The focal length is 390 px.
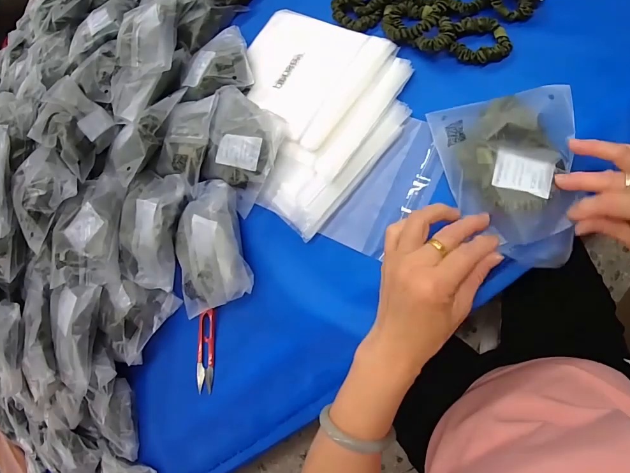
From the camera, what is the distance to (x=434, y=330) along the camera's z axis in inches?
10.93

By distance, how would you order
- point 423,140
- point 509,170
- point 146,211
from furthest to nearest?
point 146,211, point 423,140, point 509,170

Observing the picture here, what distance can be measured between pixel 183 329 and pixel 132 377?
0.405 ft

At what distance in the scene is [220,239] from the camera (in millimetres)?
378

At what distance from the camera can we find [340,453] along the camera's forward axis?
0.30 meters

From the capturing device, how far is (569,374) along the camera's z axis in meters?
0.31

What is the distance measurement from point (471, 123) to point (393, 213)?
11.0 centimetres

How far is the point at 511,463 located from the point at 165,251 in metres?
0.38

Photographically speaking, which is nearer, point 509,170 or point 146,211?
point 509,170

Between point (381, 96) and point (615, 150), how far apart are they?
0.22 m

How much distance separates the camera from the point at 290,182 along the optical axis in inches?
15.73

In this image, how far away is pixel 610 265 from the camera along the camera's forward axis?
85.1cm

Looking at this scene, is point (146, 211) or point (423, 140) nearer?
point (423, 140)

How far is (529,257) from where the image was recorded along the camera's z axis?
29.5 centimetres

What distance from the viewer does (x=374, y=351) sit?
0.31m

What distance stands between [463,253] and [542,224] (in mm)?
73

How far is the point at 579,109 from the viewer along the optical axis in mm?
297

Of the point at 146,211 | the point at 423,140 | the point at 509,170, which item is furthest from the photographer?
the point at 146,211

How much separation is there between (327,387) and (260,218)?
0.603ft

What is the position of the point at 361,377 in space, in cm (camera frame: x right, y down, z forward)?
(3.6, 11.7, 31.2)

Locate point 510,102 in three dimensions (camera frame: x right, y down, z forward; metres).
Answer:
(0.157, -0.118, 0.287)

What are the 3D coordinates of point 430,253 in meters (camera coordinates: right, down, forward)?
(0.084, 0.012, 0.278)

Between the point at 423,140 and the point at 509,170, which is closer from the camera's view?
the point at 509,170
